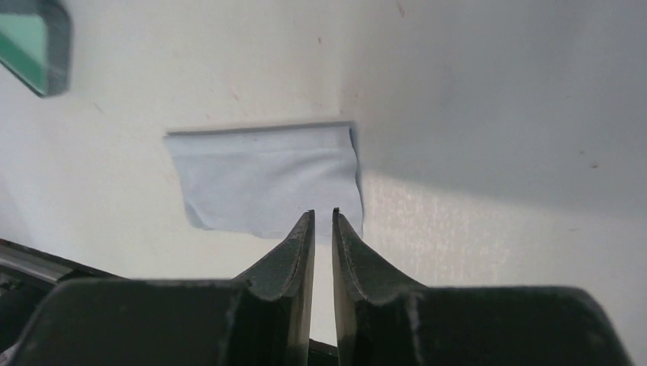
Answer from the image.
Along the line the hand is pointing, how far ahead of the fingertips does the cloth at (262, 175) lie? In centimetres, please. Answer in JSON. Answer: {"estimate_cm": 4.9}
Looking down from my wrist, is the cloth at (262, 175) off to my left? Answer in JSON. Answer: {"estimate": true}
